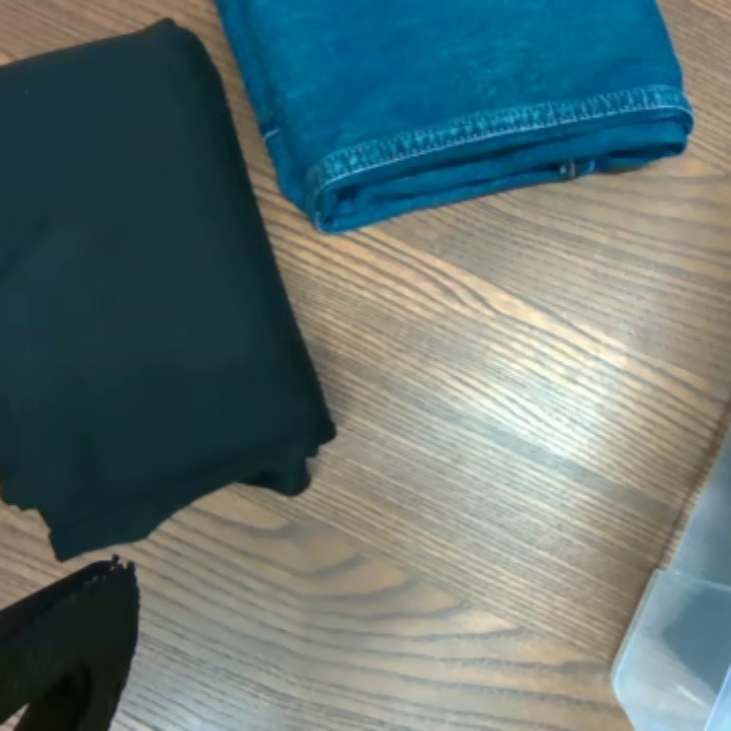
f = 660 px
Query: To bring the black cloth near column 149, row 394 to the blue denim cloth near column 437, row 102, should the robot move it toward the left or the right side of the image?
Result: right
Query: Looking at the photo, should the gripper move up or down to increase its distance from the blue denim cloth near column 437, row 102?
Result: down
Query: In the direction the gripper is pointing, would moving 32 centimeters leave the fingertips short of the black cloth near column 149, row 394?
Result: no
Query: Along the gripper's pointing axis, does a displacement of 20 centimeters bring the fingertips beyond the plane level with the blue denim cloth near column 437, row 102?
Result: no
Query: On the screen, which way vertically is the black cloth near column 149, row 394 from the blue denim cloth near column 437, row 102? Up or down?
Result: down
